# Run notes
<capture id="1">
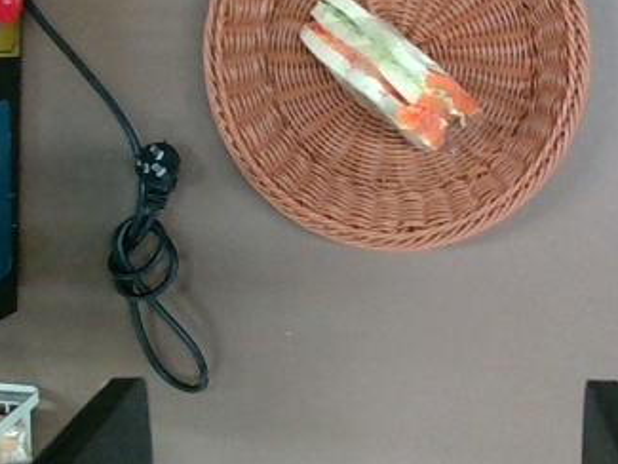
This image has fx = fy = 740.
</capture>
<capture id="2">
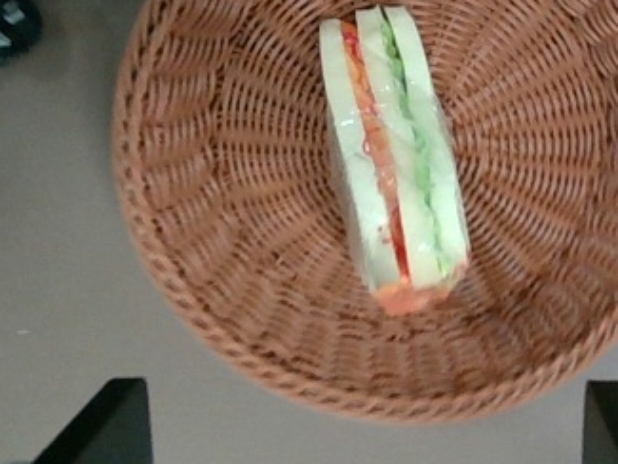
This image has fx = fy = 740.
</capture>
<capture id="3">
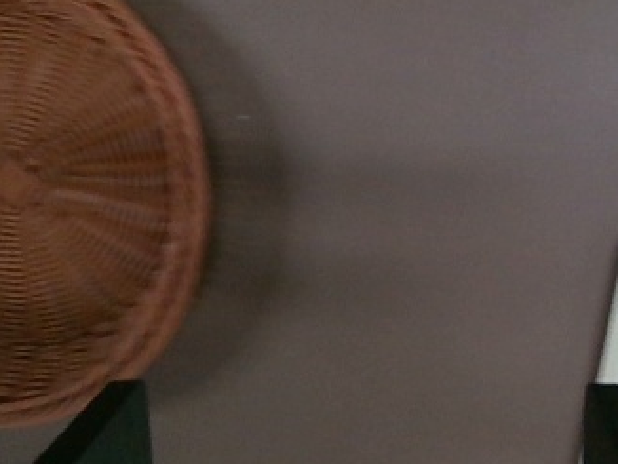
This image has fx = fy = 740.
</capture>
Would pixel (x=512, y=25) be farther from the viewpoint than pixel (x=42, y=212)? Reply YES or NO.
NO
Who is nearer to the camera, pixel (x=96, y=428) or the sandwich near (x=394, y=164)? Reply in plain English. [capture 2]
The closer one is pixel (x=96, y=428).
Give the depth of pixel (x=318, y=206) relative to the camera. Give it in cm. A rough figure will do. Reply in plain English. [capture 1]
Depth: 60 centimeters.
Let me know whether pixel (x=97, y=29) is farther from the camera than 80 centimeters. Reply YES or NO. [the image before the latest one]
NO
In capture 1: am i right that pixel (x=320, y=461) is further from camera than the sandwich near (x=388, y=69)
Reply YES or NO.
YES
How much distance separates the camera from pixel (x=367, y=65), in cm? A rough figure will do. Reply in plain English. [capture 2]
Depth: 35 centimeters.
